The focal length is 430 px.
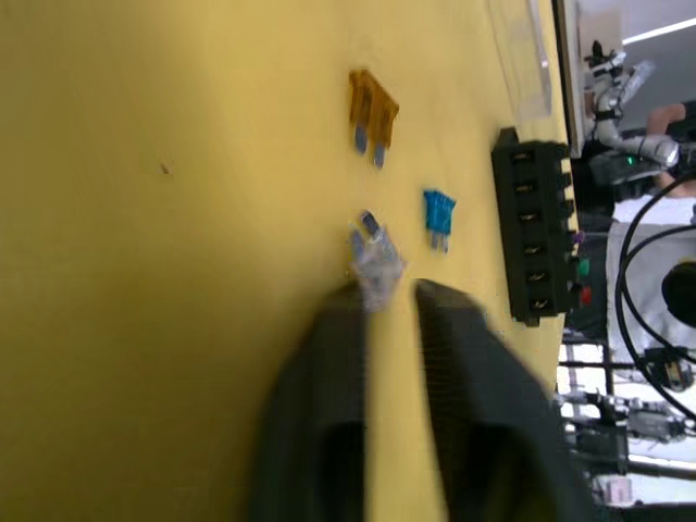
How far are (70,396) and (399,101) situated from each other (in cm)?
11.8

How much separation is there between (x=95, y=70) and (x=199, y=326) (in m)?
0.04

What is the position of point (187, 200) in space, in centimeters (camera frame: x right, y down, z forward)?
(-2.4, -0.8, 6.4)

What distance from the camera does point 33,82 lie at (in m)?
0.05

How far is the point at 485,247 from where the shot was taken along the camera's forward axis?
19.7cm

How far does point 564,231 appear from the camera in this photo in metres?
0.21

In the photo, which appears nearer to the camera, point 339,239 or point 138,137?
point 138,137

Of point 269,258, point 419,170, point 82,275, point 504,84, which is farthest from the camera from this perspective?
point 504,84

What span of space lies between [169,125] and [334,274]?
0.147 feet

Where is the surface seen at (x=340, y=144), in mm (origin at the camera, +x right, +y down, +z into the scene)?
(-1, -27, 102)

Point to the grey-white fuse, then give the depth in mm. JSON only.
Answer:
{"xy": [376, 261], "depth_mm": 101}

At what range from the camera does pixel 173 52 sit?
0.215ft

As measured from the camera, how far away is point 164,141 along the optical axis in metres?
0.06

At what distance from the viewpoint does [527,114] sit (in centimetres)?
28.8

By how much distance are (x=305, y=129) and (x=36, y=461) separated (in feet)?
0.23

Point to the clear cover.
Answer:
[518, 54]

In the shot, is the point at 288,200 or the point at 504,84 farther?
the point at 504,84

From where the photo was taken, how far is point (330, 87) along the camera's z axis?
0.10 m

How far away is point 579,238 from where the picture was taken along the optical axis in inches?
8.81
